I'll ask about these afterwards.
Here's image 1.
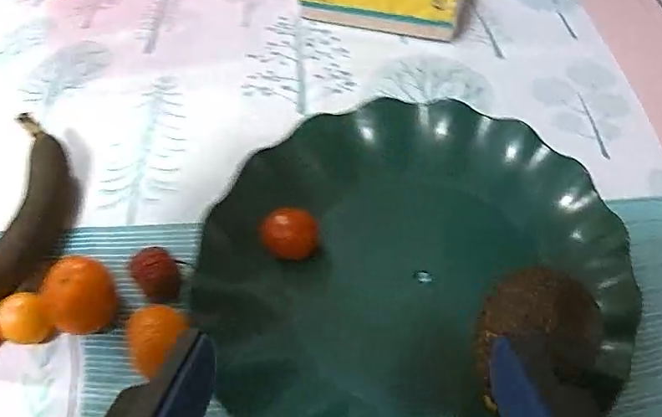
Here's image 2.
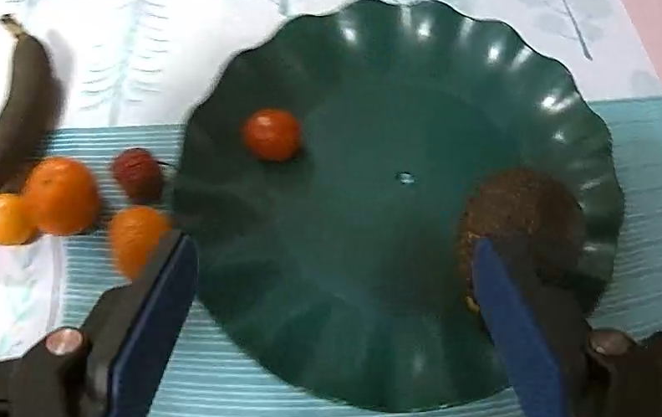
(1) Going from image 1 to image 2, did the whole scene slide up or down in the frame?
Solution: up
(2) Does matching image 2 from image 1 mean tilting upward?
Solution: no
